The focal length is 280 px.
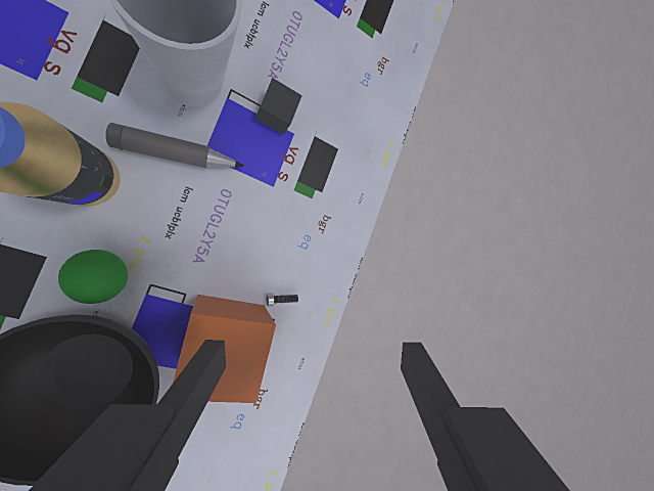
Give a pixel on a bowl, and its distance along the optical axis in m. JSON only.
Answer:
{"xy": [64, 387], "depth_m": 0.218}

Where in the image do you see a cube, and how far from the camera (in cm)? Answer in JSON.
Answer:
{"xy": [241, 344], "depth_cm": 20.9}

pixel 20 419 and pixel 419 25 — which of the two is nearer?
pixel 20 419

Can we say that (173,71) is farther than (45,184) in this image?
Yes

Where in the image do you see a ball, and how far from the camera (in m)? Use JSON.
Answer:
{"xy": [93, 276], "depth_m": 0.192}

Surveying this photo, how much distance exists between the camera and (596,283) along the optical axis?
62.16 inches

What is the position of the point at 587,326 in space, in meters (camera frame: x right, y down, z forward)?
(1.452, 0.453, 1.570)

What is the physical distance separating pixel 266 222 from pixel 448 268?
42.78 inches

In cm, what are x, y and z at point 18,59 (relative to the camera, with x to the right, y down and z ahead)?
(-22.1, -13.3, 20.2)

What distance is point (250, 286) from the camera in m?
0.269

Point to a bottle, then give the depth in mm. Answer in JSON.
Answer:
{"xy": [51, 160], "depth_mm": 143}

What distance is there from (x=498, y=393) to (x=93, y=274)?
165.5cm

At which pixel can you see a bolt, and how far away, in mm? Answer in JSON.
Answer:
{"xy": [280, 299], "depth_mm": 270}

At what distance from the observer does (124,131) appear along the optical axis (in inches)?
8.32

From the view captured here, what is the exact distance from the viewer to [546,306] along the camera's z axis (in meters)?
1.433

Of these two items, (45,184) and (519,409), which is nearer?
(45,184)

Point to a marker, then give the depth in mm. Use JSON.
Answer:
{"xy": [166, 147], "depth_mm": 222}

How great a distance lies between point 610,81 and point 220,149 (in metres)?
2.218

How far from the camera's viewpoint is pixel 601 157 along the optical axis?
1.531 meters

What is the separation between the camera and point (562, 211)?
56.61 inches

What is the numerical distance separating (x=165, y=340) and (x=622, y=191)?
92.06 inches

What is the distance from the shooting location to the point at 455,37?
1.135m

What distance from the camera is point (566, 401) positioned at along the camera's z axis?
1.540 m
